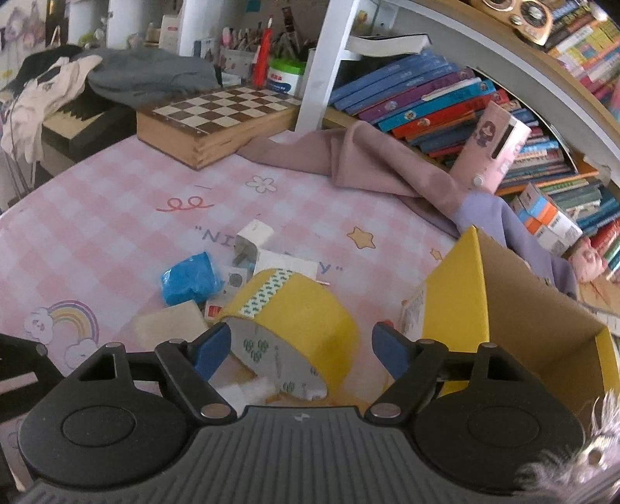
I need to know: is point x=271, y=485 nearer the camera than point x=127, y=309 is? Yep.
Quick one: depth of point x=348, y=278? Close to 291 mm.
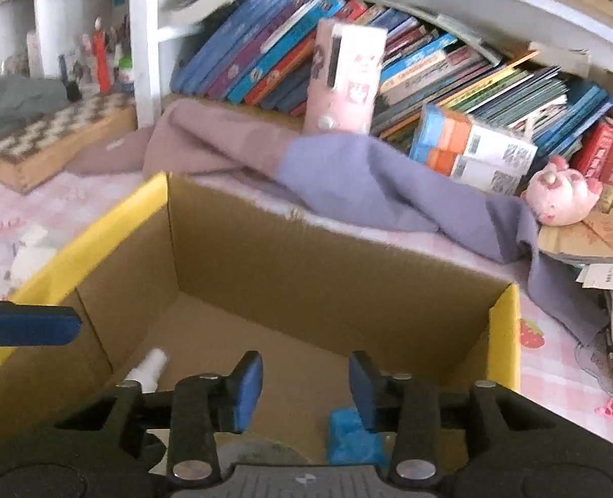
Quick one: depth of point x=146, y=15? Close to 440 mm.
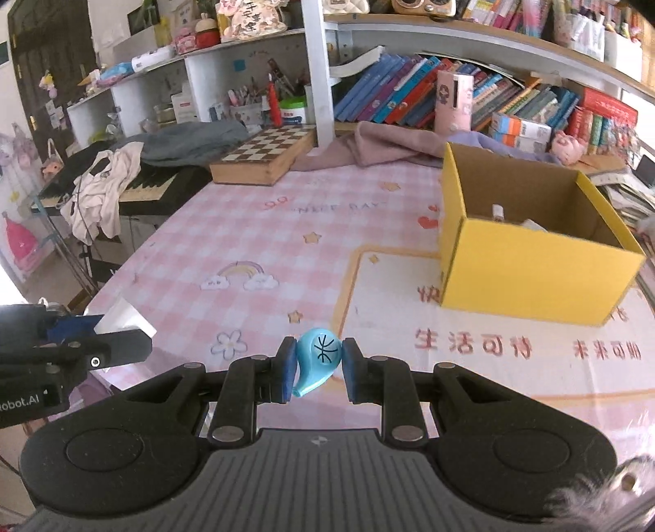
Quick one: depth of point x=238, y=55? Close to 854 mm.
